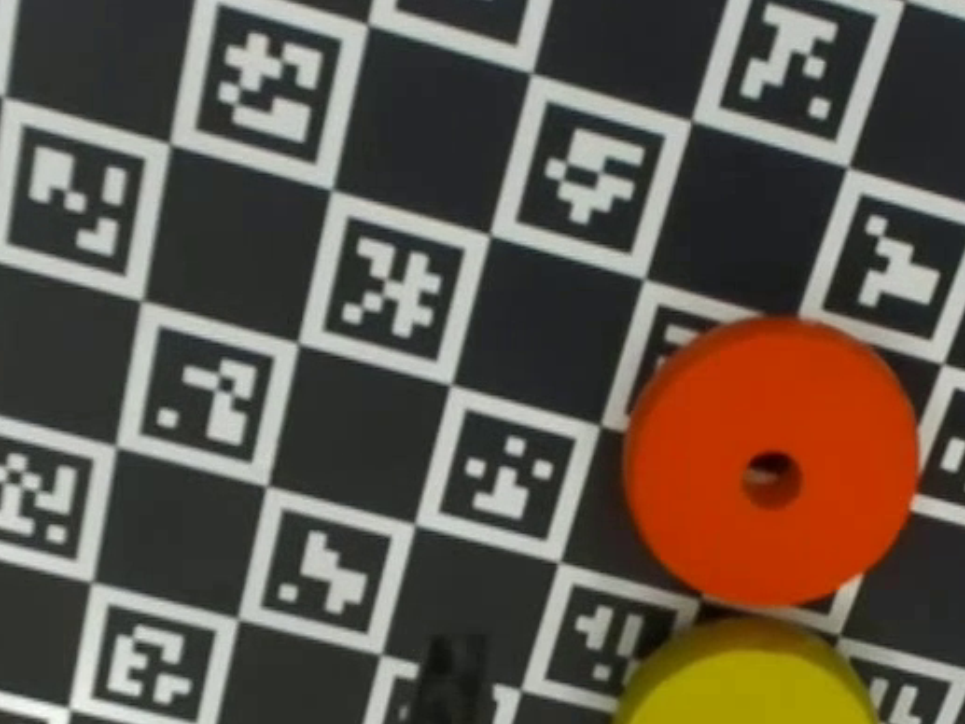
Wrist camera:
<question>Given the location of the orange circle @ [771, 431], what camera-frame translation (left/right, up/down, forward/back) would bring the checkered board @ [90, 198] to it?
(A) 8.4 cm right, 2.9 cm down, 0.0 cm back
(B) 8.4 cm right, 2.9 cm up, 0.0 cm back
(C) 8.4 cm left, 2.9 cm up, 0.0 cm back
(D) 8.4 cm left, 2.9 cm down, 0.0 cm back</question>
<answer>A</answer>
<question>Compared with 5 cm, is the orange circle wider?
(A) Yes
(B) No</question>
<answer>B</answer>
